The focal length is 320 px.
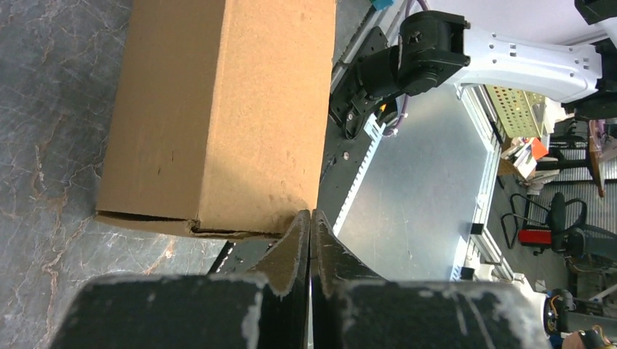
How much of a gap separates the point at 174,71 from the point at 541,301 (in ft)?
3.187

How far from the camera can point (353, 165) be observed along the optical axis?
1.492 feet

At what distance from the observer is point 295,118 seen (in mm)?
155

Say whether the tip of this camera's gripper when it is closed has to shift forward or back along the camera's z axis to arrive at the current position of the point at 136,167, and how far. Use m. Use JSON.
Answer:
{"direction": "forward", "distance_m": 0.026}

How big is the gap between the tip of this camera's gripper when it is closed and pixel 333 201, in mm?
275

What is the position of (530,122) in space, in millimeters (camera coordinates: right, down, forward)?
(612, -149, 878)

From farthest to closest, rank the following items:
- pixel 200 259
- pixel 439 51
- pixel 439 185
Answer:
1. pixel 439 185
2. pixel 439 51
3. pixel 200 259

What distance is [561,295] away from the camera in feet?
2.614

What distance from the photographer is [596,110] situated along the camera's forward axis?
40.9cm

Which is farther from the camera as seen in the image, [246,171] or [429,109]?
[429,109]

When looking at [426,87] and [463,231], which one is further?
[463,231]

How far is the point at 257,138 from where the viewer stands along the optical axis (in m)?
0.140

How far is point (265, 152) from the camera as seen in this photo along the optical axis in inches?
5.59

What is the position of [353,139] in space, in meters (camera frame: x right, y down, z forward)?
(0.057, -0.051, 0.456)

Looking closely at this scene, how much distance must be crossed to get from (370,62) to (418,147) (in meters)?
0.212

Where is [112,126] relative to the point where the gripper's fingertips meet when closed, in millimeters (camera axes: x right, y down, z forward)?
(-154, -57, 92)

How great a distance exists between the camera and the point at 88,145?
244 mm

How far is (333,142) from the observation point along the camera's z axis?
0.429 metres

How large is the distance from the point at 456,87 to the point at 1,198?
30.63 inches

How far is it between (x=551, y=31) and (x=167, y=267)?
80.0cm

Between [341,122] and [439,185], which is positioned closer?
[341,122]

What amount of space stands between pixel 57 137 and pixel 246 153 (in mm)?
189

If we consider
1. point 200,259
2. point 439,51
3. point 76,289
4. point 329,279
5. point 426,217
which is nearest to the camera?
point 329,279

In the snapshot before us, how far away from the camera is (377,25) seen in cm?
52.5

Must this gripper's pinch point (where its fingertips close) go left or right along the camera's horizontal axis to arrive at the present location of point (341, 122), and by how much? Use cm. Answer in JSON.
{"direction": "right", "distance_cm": 4.1}

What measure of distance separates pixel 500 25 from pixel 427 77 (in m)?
0.422

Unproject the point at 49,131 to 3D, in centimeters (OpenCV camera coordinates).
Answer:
(-19.4, -3.3, 22.9)
